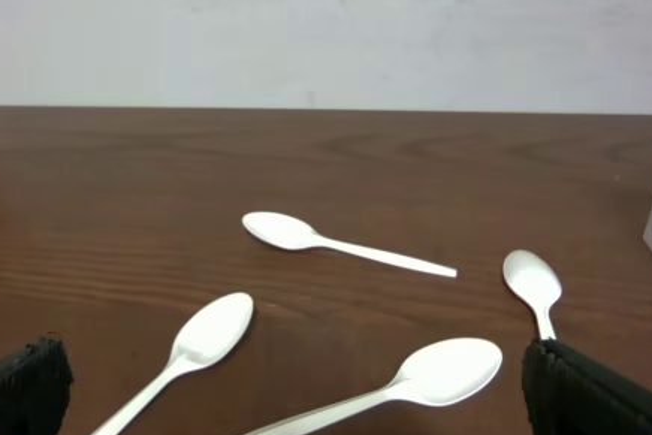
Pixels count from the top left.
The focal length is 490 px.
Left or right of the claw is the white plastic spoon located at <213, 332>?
Confirmed: left.
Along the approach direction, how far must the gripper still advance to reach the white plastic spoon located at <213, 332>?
Around 0.164 m to go.
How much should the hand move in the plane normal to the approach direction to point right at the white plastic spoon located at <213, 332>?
It's 0.048 m left and 0.140 m down.
